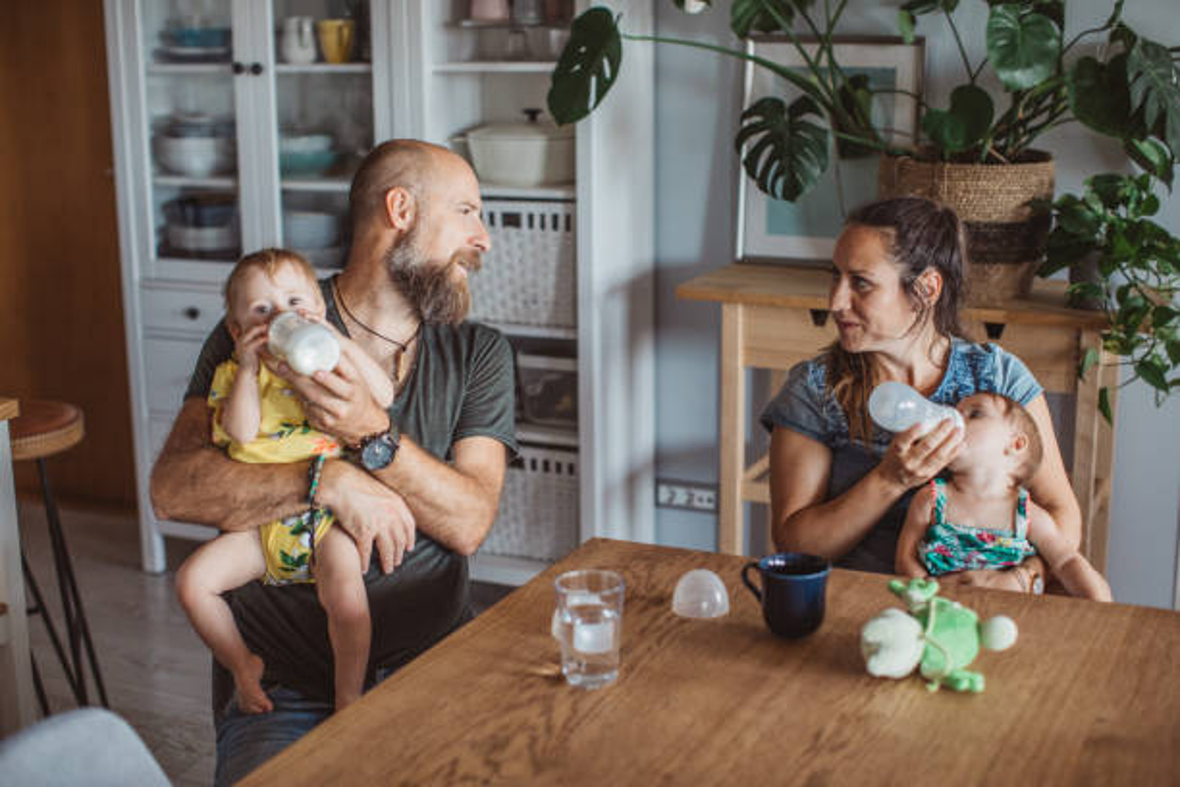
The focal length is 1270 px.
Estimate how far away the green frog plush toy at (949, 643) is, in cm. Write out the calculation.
Edge pixels: (862, 627), (985, 687)
Actual size ≈ 13.9 cm
Size in the image = √((985 - 862)² + (687 - 627)²) = 137 px
Depth = focal length · actual size / size in the image = 1270 · 13.9 / 137 = 128.9 cm
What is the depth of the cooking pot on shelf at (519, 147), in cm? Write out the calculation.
Edge pixels: (465, 146), (574, 146)
Actual size ≈ 27.0 cm
Size in the image = 574 - 465 = 109 px
Depth = focal length · actual size / size in the image = 1270 · 27.0 / 109 = 314.6 cm
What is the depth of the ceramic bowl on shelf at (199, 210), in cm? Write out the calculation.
Edge pixels: (162, 211), (237, 210)
Actual size ≈ 20.9 cm
Size in the image = √((237 - 162)² + (211 - 210)²) = 75 px
Depth = focal length · actual size / size in the image = 1270 · 20.9 / 75 = 353.9 cm
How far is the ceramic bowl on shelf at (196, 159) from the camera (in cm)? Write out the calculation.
Edge pixels: (154, 155), (229, 156)
Actual size ≈ 20.6 cm
Size in the image = √((229 - 154)² + (156 - 155)²) = 75 px
Depth = focal length · actual size / size in the image = 1270 · 20.6 / 75 = 348.8 cm
